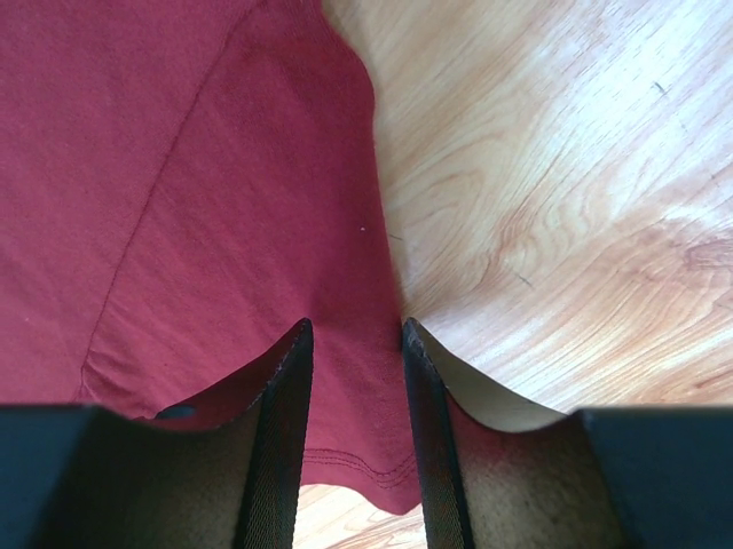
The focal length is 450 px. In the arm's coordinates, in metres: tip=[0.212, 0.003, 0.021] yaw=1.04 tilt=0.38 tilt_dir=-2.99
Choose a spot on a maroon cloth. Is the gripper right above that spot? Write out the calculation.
Maroon cloth: at (191, 208)
Going straight down, the gripper lands at: (365, 314)
Offset right in the picture ~ -0.060 m
Offset up in the picture ~ 0.035 m
Picture right, in the arm's axes = (cos(yaw), sin(yaw)) = (cos(1.04), sin(1.04)) = (0.506, 0.862)
Picture up, in the arm's axes = (-sin(yaw), cos(yaw)) = (-0.862, 0.506)
Move = offset right * picture right + offset up * picture up = -0.060 * (0.506, 0.862) + 0.035 * (-0.862, 0.506) = (-0.061, -0.034) m
Target = tip + move = (0.212, 0.003) + (-0.061, -0.034) = (0.151, -0.031) m
Length of the move = sqrt((-0.061)**2 + (-0.034)**2) = 0.070 m
Lined up (within 0.02 m)? 0.070 >= 0.02, so no
